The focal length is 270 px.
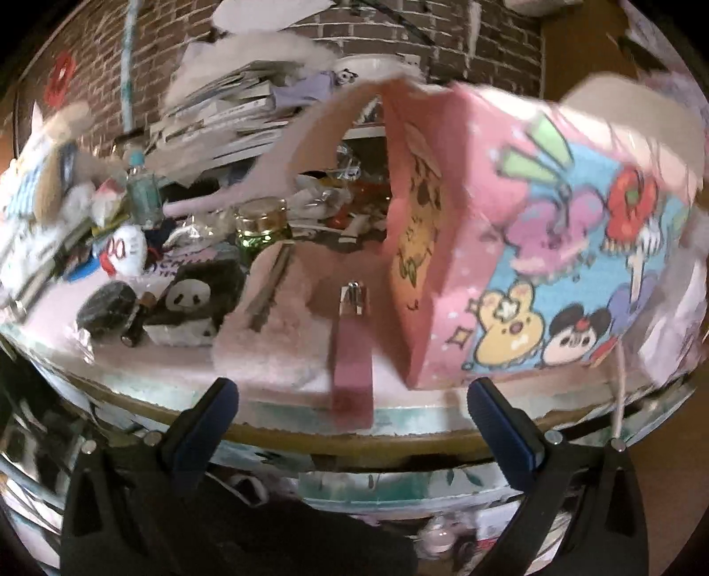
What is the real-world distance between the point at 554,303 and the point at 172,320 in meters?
0.200

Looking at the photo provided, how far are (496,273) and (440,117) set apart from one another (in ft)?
0.180

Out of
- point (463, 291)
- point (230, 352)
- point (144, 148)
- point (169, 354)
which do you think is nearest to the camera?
point (463, 291)

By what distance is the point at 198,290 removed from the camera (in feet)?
0.538

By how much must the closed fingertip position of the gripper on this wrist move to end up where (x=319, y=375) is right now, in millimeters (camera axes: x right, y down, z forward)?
(-19, 3, 9)

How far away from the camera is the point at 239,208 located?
0.197 metres

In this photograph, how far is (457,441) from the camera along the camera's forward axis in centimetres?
10.8

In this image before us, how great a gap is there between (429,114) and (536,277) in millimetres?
69

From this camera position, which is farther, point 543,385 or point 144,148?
point 144,148

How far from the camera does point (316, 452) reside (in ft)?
0.361

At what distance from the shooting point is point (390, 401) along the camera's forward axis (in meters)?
0.127

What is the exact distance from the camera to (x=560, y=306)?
9.1cm

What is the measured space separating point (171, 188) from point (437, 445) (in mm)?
411

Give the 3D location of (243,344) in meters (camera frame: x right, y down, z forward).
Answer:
(-0.051, 0.020, 0.116)

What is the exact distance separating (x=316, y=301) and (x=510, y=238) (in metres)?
0.134

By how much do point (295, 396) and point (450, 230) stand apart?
105mm

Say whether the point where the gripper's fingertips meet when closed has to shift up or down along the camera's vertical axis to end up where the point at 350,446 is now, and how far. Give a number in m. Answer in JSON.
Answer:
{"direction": "down", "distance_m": 0.030}

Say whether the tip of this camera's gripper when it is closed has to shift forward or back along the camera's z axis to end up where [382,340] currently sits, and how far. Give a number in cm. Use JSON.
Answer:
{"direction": "forward", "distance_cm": 2.6}

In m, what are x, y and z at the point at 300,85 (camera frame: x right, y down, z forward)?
(-0.081, -0.325, 0.311)

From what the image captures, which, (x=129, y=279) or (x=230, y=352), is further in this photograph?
(x=129, y=279)

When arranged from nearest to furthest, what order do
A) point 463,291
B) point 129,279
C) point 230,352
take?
point 463,291, point 230,352, point 129,279

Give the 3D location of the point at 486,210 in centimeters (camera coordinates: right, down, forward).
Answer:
(3.7, -2.5, 6.6)

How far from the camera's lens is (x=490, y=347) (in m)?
0.104

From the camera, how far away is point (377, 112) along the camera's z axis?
0.946 ft

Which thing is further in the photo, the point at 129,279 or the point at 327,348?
the point at 129,279

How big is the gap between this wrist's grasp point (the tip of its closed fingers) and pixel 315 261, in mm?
70

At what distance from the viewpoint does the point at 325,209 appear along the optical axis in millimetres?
295
